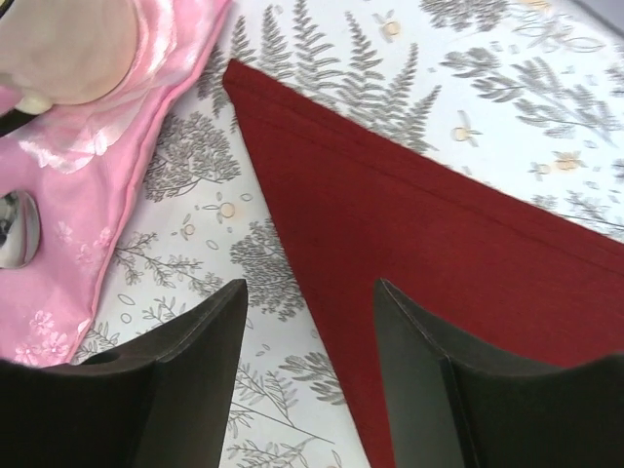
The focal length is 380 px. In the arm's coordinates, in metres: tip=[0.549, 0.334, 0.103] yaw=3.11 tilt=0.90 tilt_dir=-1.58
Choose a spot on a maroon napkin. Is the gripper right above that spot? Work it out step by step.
Maroon napkin: pixel (365, 210)
Going straight down, the gripper lands at: (315, 273)
Offset right in the image ≈ 0.030 m
Offset up in the image ≈ 0.038 m
Image right, in the arm's axes = (cos(yaw), sin(yaw)) = (cos(3.11), sin(3.11)) = (-1.000, 0.032)
Image up, in the arm's axes = (-sin(yaw), cos(yaw)) = (-0.032, -1.000)
Move = offset right × image right + offset up × image up = 0.030 × (-1.000, 0.032) + 0.038 × (-0.032, -1.000) = (-0.031, -0.037) m
New position = tip + move = (0.549, 0.334) + (-0.031, -0.037) = (0.518, 0.297) m
Distance to move = √((-0.031)² + (-0.037)²) = 0.048 m
Lined up (within 0.02 m)? 0.048 ≥ 0.02, so no
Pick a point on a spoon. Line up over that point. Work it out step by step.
Spoon: pixel (20, 228)
Going straight down, the gripper lands at: (315, 273)
Offset right in the image ≈ -0.166 m
Offset up in the image ≈ 0.027 m
Image right, in the arm's axes = (cos(yaw), sin(yaw)) = (cos(3.11), sin(3.11)) = (-1.000, 0.032)
Image up, in the arm's axes = (-sin(yaw), cos(yaw)) = (-0.032, -1.000)
Move = offset right × image right + offset up × image up = -0.166 × (-1.000, 0.032) + 0.027 × (-0.032, -1.000) = (0.165, -0.032) m
New position = tip + move = (0.549, 0.334) + (0.165, -0.032) = (0.714, 0.302) m
Distance to move = √(0.165² + (-0.032)²) = 0.168 m
Lined up before the move (within 0.02 m)? 0.168 ≥ 0.02, so no
